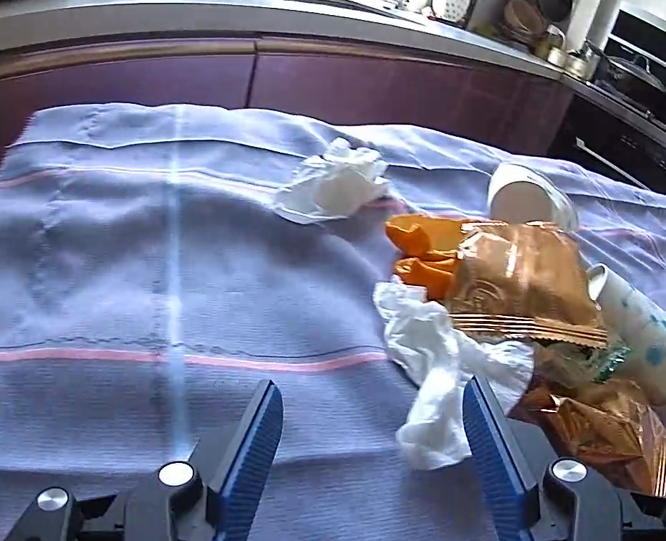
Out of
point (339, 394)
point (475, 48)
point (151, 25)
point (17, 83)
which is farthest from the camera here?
point (475, 48)

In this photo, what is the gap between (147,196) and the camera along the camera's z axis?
0.779ft

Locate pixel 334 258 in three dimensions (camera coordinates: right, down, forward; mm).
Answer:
(1, -7, 249)

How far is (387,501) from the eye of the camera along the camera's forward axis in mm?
144

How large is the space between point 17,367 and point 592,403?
0.25 m

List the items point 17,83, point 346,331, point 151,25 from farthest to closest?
point 151,25
point 17,83
point 346,331

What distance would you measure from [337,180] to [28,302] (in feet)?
0.63

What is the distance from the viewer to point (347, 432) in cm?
16.4

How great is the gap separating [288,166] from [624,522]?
303mm

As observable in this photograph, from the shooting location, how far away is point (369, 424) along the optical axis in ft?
0.56

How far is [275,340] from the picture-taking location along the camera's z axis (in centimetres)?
19.5

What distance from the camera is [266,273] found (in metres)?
0.23

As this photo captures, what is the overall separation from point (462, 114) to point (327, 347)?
1.09 meters

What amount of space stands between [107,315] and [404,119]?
892 mm

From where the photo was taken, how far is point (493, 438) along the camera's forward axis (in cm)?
8.8

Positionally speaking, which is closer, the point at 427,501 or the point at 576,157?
the point at 427,501

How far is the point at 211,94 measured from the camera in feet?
1.95

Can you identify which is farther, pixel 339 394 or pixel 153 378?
pixel 339 394

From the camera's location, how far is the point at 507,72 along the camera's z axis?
1.16 m

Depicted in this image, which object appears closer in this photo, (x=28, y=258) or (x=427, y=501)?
(x=427, y=501)

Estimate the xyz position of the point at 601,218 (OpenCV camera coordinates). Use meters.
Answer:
(0.302, -0.061, 0.430)

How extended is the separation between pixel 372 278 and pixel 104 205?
6.22 inches

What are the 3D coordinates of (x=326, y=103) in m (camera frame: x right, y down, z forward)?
(-0.015, -0.304, 0.766)
